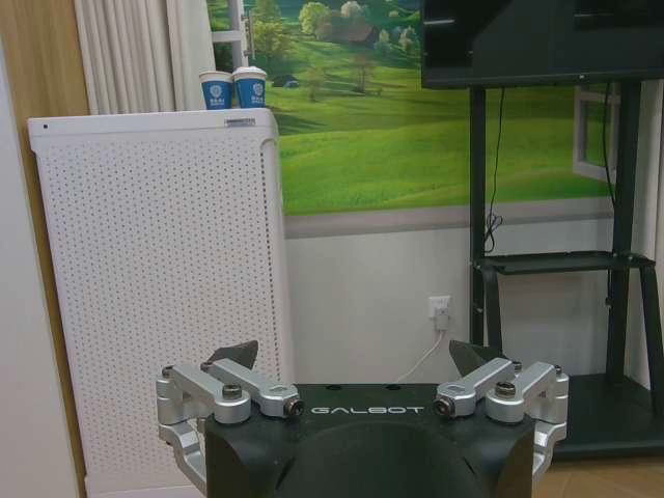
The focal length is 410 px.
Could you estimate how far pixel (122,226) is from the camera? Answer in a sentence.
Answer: Seen from the camera, pixel (122,226) lies at a depth of 98.4 centimeters.
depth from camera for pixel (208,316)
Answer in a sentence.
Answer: From where the picture was taken, pixel (208,316) is about 103.0 centimeters away.
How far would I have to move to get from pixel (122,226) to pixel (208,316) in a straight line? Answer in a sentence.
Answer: The vector from pixel (122,226) to pixel (208,316) has a length of 29.9 centimeters.
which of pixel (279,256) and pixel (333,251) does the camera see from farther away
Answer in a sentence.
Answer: Of the two, pixel (279,256) and pixel (333,251), the farther is pixel (333,251).
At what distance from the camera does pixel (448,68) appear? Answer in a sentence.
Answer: Measured from the camera, pixel (448,68) is 121.3 centimeters away.
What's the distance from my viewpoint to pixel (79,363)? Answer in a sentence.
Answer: The camera is separated from pixel (79,363) by 103.6 centimeters.
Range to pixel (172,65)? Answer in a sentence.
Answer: Pixel (172,65) sits 127.0 centimeters from the camera.
